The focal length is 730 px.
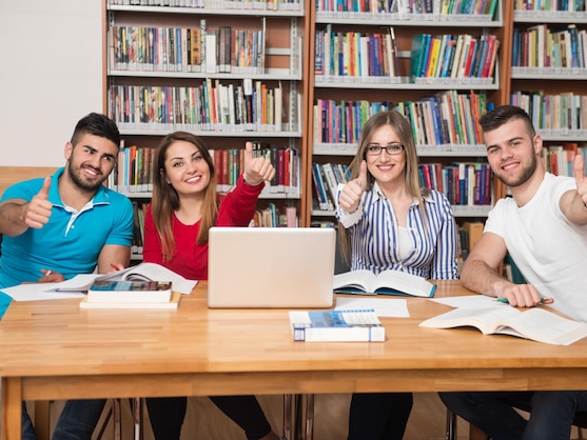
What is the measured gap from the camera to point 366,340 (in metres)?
1.58

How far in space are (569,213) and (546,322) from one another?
0.48m

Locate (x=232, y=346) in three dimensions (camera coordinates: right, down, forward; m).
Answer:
(-0.13, 0.26, 1.51)

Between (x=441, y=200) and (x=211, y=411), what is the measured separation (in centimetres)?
137

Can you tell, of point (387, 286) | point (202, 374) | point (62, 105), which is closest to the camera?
point (202, 374)

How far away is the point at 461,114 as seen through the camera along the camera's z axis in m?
3.92

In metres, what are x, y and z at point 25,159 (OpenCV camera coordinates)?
(-1.39, -0.31, 3.80)

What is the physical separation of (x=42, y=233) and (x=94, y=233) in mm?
169

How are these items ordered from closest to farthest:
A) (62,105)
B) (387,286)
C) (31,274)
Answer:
(387,286), (31,274), (62,105)

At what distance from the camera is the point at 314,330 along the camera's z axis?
157 cm

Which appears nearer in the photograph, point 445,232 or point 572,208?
point 572,208

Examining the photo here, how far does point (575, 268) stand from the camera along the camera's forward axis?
2111 mm

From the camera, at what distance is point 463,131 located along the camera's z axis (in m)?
3.94

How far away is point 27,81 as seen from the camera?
12.4 feet

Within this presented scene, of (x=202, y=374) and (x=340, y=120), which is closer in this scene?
(x=202, y=374)

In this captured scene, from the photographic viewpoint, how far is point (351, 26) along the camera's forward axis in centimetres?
405

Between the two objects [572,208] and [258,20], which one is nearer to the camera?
[572,208]

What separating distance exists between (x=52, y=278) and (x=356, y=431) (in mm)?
1034

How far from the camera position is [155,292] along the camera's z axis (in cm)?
186

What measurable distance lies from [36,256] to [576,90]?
10.6 ft

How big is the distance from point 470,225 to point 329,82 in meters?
1.11

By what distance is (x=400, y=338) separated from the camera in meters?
1.61

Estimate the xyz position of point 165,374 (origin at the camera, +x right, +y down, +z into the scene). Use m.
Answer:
(-0.25, 0.30, 1.43)
